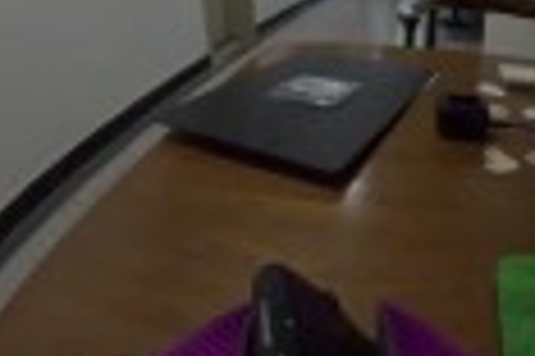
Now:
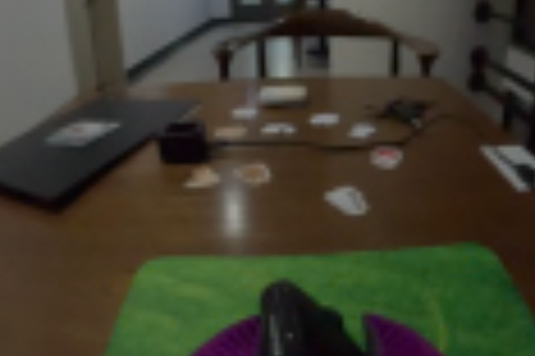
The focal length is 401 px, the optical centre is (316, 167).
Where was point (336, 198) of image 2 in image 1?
out of view
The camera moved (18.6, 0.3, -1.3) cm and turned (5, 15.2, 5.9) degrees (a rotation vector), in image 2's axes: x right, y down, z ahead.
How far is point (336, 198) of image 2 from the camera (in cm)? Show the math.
In image 1: out of view, so can't triangulate
Estimated depth ≈ 35.1 cm
